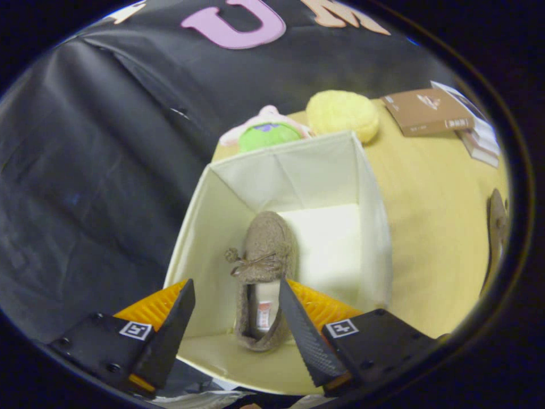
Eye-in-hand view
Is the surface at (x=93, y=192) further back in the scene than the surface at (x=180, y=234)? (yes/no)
yes
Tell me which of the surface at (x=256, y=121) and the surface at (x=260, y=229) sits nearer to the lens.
the surface at (x=260, y=229)
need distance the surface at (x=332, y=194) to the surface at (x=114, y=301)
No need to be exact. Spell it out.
seven hundred twenty-nine millimetres
